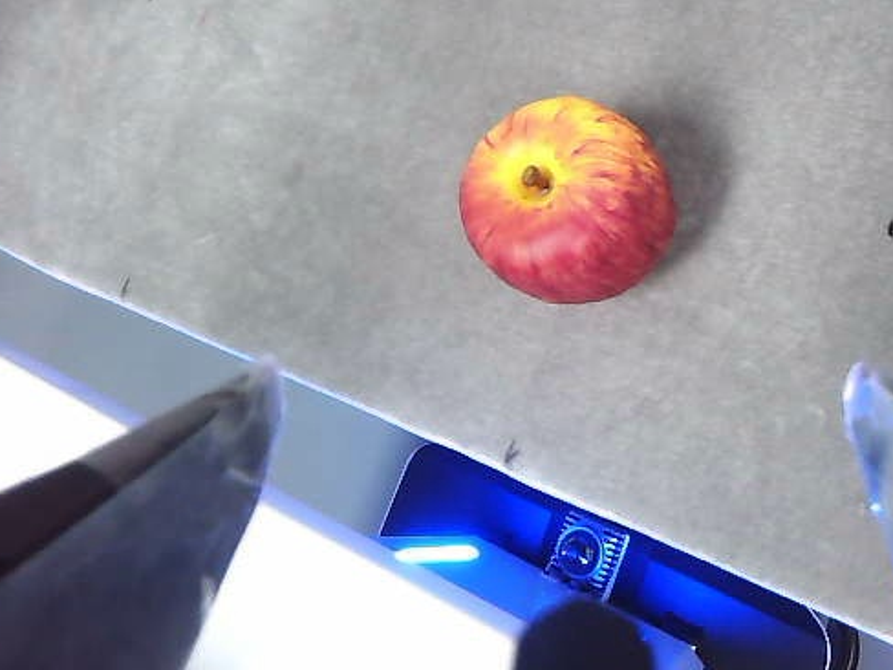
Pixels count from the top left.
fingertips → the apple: 133 millimetres.
